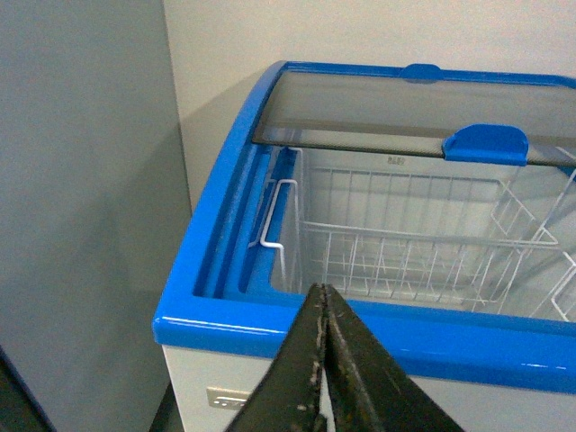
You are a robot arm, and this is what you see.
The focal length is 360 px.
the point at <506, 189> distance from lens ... 27 inches
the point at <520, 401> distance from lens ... 9 inches
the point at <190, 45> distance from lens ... 28 inches
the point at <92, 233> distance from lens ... 21 inches
